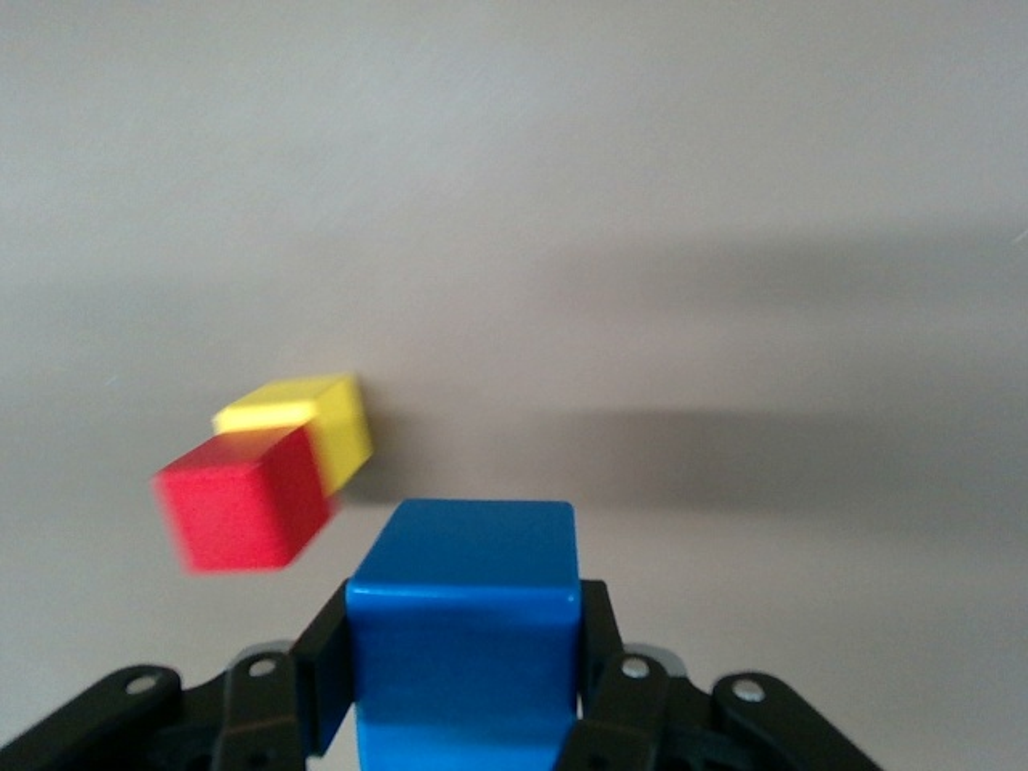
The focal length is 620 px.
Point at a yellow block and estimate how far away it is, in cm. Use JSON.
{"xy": [304, 421], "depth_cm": 28.3}
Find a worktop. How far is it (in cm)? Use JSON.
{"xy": [643, 191], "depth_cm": 27.9}
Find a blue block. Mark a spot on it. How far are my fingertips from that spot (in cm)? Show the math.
Where the fingertips would meet: pixel (477, 614), depth ≈ 16.4 cm
Blue block: pixel (466, 627), depth ≈ 12.8 cm
Forward = object depth − fingertip depth = 12.8 − 16.4 = -3.6 cm
Right of the fingertips ≈ 0.0 cm
Down from the fingertips ≈ -1.0 cm
Straight-line distance = √(forward² + right² + down²) = √((-3.6)² + 0.0² + (-1.0)²) = 3.7 cm
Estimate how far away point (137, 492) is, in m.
0.379
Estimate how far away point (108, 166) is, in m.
0.316
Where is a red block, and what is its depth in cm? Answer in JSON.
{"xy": [243, 498], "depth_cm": 24.5}
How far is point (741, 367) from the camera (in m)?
0.296
